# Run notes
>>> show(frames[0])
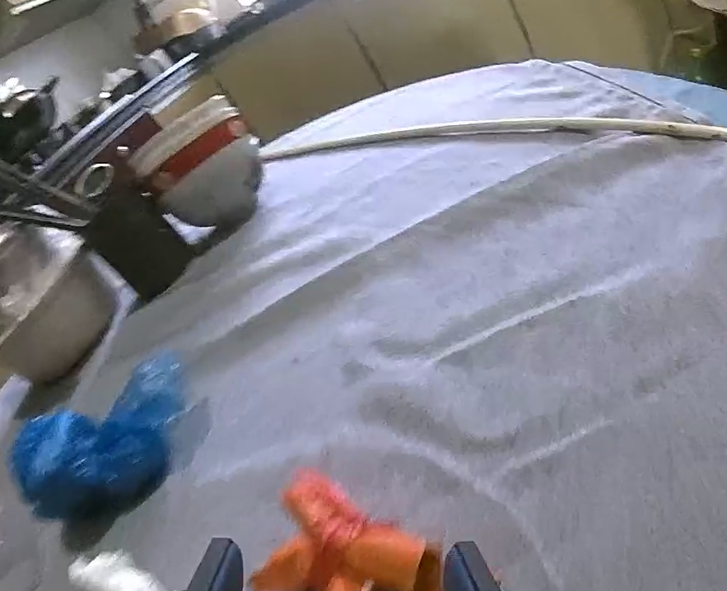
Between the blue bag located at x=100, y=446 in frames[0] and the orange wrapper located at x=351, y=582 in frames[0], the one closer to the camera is the orange wrapper.
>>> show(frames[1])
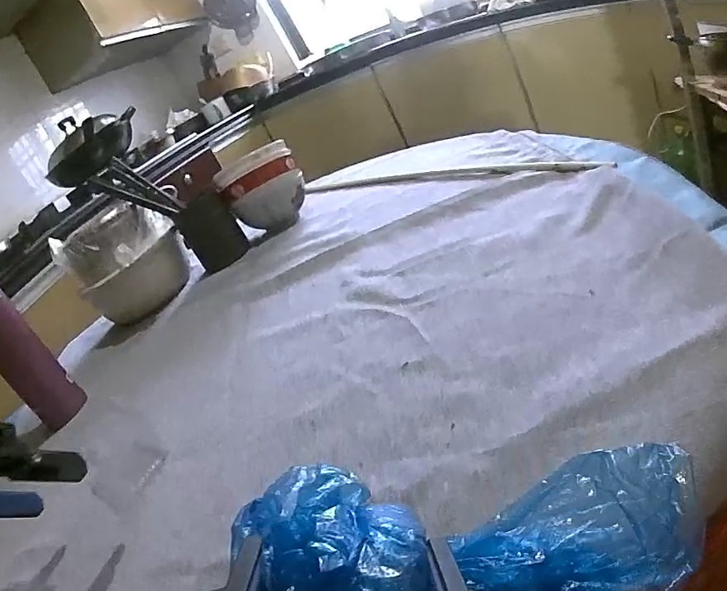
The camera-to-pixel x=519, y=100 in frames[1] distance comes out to 145.4 cm.
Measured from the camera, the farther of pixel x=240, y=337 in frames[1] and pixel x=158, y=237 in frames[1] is pixel x=158, y=237 in frames[1].
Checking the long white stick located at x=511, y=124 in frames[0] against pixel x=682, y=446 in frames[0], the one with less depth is pixel x=682, y=446 in frames[0].
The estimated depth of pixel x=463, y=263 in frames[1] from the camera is 39.9 cm.
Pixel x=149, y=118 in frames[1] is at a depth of 198.6 cm.
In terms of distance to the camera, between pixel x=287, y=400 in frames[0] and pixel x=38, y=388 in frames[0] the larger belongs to pixel x=38, y=388 in frames[0].
